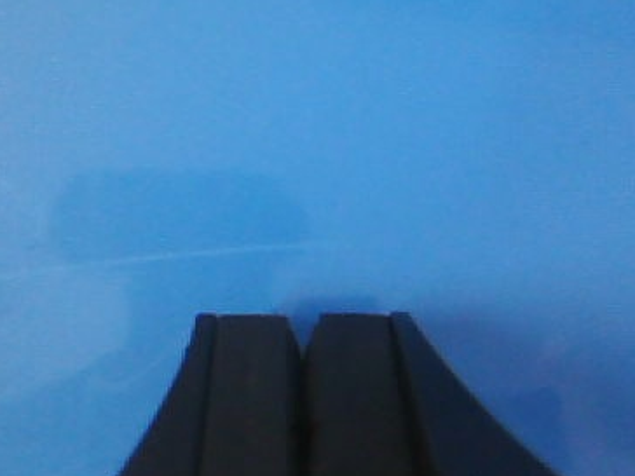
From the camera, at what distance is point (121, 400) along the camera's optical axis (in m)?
0.134

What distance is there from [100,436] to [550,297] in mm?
72

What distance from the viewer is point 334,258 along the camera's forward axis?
136mm

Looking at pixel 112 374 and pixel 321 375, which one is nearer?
pixel 321 375

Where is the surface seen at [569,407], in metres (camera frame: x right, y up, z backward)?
(0.038, -0.026, -0.137)

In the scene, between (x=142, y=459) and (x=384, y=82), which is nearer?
(x=142, y=459)

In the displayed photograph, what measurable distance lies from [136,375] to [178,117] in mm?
41

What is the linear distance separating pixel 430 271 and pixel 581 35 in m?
0.046

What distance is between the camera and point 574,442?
0.450 feet

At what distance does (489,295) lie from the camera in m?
0.137

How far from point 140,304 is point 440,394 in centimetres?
5.7

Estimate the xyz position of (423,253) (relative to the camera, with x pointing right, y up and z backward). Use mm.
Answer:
(17, -2, -137)

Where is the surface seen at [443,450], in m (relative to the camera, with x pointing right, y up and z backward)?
(0.012, -0.020, -0.083)

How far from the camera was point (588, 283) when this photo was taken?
0.454 ft

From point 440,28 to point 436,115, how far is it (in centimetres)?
1.5

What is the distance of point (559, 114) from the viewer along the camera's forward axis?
14.0cm

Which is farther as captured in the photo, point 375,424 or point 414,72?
point 414,72

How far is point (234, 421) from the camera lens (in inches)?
3.52

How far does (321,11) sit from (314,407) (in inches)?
2.80

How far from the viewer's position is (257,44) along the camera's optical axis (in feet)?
0.453

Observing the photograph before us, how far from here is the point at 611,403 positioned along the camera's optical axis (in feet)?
0.450
